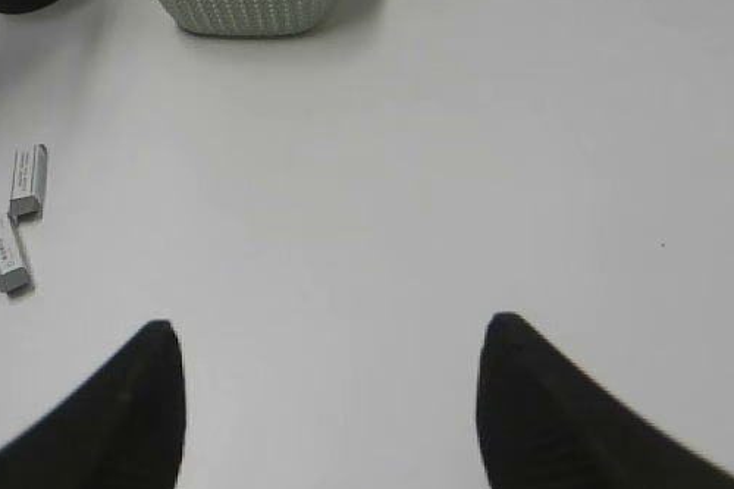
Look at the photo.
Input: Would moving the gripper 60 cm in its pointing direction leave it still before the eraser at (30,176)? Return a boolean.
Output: false
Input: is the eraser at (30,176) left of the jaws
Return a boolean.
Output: true
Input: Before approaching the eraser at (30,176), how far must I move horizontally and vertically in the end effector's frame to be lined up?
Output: 18.2 cm to the left and 8.7 cm down
